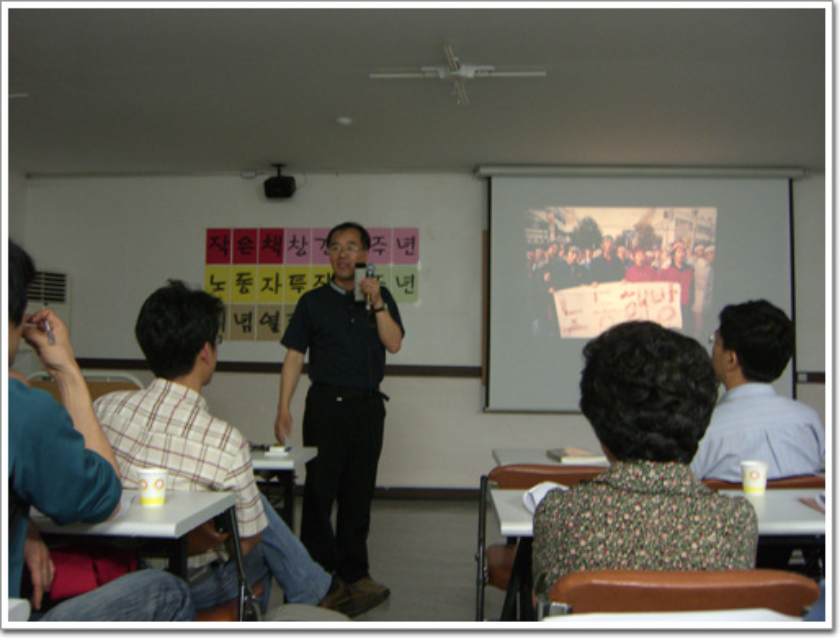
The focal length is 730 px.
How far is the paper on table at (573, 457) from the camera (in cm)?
247.4
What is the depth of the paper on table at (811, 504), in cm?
169.8
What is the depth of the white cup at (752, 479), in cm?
180.2
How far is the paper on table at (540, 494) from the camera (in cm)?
160.5
